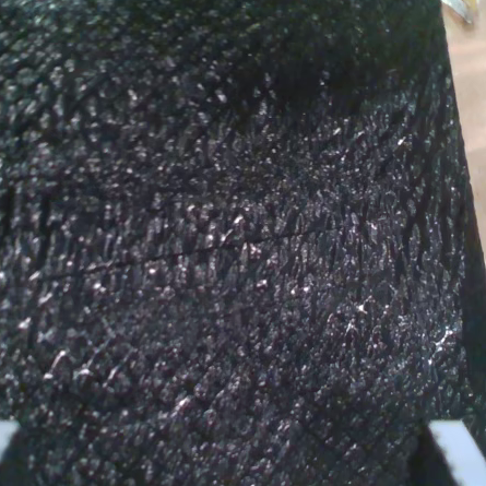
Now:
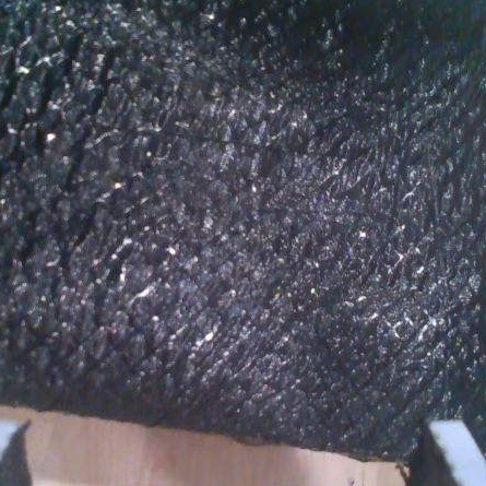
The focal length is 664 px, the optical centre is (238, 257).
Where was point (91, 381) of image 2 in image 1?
out of view
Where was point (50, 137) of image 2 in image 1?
[1, 306]
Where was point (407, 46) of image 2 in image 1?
[346, 90]
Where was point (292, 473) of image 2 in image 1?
out of view
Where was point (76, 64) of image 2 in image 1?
[12, 222]
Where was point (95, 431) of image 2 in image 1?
out of view
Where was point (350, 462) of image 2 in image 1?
out of view
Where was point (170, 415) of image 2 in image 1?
out of view
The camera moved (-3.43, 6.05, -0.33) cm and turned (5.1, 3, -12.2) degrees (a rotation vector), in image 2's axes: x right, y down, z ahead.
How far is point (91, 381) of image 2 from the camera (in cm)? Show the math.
In image 1: out of view, so can't triangulate
Depth: about 22.1 cm
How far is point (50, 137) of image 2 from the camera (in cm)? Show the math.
In image 1: (1, 306)
Lens distortion: small
Corrected for the turn = (1, 306) rotated by (-5.1, -3, 12.2) degrees = (-52, 310)
Shift in y = 310 - 137 = 173 px
Pixels from centre = 310 - 257 = 53 px
Depth = (focal length * move down - pixels from centre * move ahead) / shift = (664 * 6.05 - 53 * (-0.33)) / 173 = (4017.2 - (-17.49)) / 173 = 4034.69 / 173 = 23.3 cm
